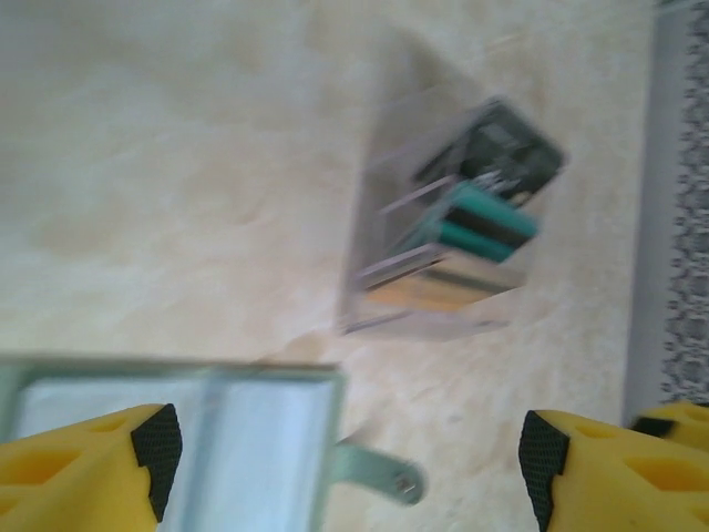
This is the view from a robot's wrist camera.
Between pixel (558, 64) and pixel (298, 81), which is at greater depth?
pixel (558, 64)
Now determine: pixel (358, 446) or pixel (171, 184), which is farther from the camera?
pixel (358, 446)
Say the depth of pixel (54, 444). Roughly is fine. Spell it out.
seventy-two millimetres
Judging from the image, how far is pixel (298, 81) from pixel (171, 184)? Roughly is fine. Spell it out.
eighty-three millimetres
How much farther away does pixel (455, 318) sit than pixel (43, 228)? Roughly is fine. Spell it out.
one hundred seventy-one millimetres
